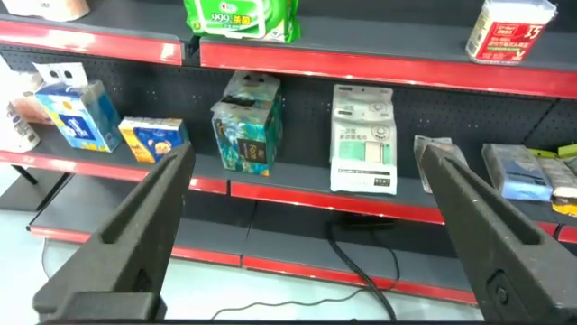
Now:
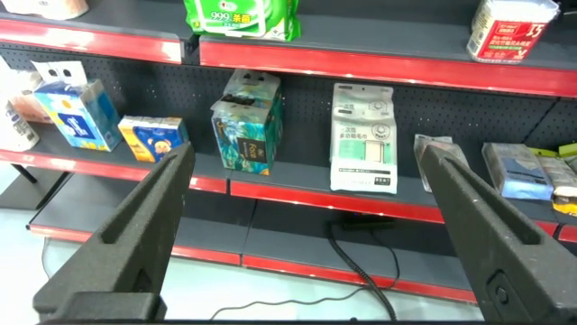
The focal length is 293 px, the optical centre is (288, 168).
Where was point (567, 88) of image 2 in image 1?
[566, 89]
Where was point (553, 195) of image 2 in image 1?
[552, 196]
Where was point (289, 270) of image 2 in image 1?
[289, 271]
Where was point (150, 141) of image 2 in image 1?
[150, 142]
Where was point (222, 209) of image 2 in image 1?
[222, 210]
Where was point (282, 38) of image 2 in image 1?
[282, 39]
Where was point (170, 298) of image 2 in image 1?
[170, 298]
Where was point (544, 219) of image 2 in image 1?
[544, 220]
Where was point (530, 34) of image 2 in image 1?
[528, 36]
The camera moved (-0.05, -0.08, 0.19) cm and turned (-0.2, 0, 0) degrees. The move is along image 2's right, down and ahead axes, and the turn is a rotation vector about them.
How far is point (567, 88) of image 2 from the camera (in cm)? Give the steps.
In image 1: (566, 89)
Lens distortion: small
Without the rotation = (566, 89) rotated by (0.2, 0, 0) degrees = (566, 88)
Disparity in x = 566 − 567 = -1 px, too small to triangulate
Estimated depth ≈ 46.2 cm
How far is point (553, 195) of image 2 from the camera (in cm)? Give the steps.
In image 1: (552, 196)
Lens distortion: small
Without the rotation = (552, 196) rotated by (0.2, 0, 0) degrees = (552, 195)
Disparity in x = 552 − 553 = -1 px, too small to triangulate
Estimated depth ≈ 76.6 cm
